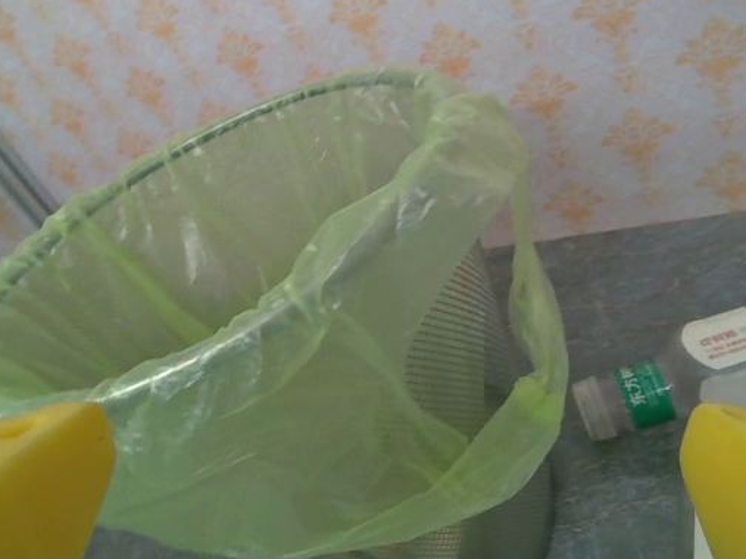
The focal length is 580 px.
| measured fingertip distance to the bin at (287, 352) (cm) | 9.2 |
